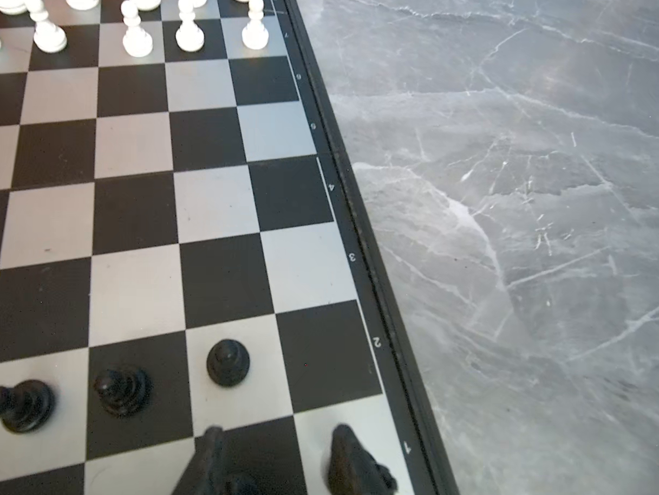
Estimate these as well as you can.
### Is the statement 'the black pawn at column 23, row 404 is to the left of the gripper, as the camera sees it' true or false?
true

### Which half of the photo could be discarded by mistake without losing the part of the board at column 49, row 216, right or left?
right

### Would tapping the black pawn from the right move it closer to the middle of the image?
no

